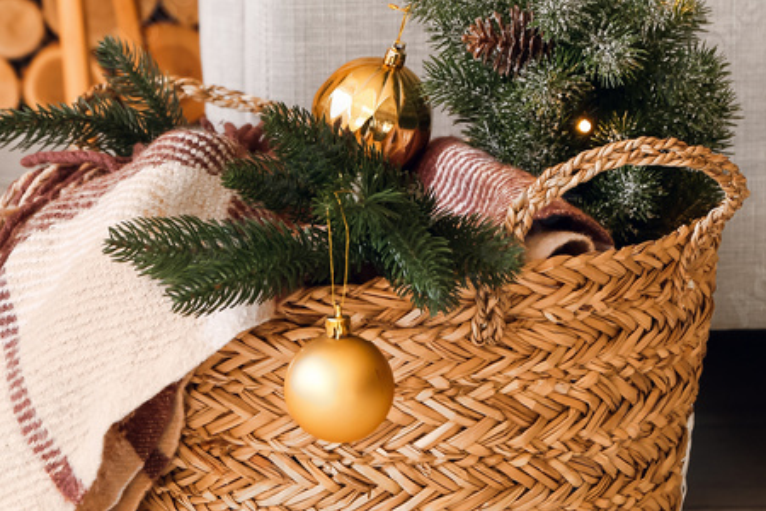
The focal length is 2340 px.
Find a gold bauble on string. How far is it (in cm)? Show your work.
Location: (378, 103)
Edge pixels: (351, 60), (414, 159)
Apparent size = sqrt((414 - 351)^2 + (159 - 60)^2) = 117 px
Real size ≈ 7.3 cm
Depth = focal length * real size / apparent size = 2340 * 7.3 / 117 = 146.0 cm
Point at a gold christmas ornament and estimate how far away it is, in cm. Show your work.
Location: (339, 375)
Edge pixels: (339, 442), (341, 210)
Apparent size = sqrt((341 - 339)^2 + (442 - 210)^2) = 232 px
Real size ≈ 12.6 cm
Depth = focal length * real size / apparent size = 2340 * 12.6 / 232 = 127.1 cm
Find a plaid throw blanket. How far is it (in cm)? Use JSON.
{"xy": [89, 404], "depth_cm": 134.7}
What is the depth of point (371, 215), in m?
1.31
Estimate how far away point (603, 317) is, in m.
1.37
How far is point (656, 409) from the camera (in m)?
1.42
